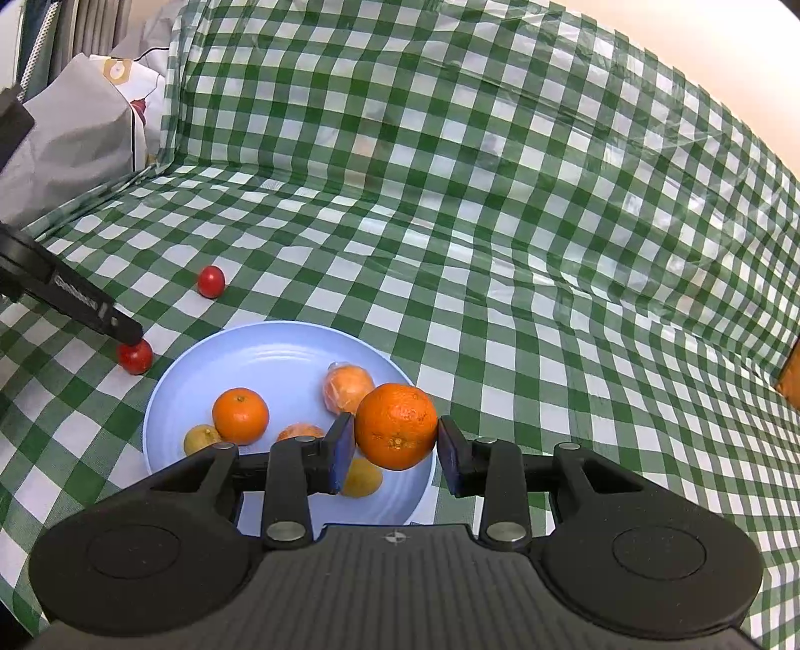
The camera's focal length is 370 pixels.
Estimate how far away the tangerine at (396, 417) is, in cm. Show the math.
Physical size ≈ 3.3 cm
Edges: (390, 469), (400, 384)
Apparent size = √((400 - 390)² + (469 - 384)²) = 86 px
Distance from the camera = focal length · physical size / apparent size = 370 · 3.3 / 86 = 14.2 cm
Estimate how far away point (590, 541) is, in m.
0.05
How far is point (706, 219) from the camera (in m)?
0.46
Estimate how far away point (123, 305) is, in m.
0.29
